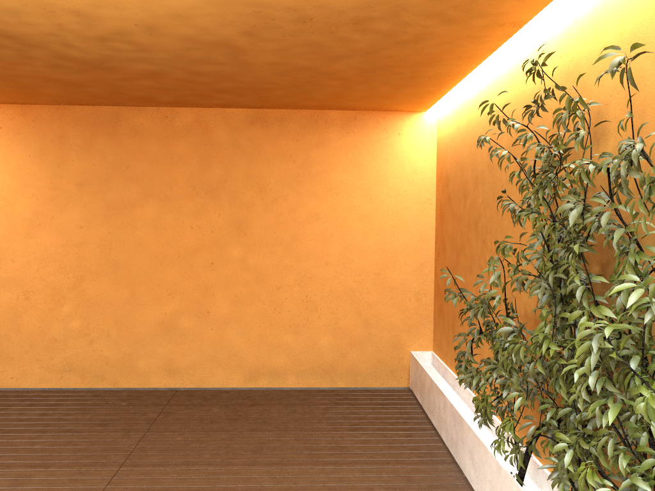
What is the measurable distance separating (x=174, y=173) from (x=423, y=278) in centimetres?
290

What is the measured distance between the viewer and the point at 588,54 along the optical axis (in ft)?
9.37

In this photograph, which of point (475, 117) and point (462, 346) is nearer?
point (475, 117)

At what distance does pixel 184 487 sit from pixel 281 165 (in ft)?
11.1

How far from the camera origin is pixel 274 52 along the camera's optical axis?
156 inches

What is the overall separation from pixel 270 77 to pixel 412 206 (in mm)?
2240

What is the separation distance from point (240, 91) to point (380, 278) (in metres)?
2.44

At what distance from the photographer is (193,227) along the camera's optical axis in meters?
6.06

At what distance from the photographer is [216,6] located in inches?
122

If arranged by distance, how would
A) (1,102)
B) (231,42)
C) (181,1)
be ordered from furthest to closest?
(1,102) → (231,42) → (181,1)

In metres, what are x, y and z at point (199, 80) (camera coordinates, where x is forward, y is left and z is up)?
(4.79, 1.08, 1.40)

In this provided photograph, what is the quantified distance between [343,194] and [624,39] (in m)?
3.77

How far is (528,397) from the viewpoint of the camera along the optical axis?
114 inches

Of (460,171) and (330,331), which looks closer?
(460,171)

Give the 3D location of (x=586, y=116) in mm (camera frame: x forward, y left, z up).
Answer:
(2870, -1309, 652)

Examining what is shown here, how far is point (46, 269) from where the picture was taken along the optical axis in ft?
19.7

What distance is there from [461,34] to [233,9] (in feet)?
4.65

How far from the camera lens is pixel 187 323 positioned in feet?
20.0

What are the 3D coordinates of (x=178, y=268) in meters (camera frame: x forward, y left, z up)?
(6.07, 1.59, -0.24)

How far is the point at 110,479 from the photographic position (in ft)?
13.0

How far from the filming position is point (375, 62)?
4.20m

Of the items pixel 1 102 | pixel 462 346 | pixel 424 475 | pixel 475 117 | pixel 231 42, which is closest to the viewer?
pixel 231 42
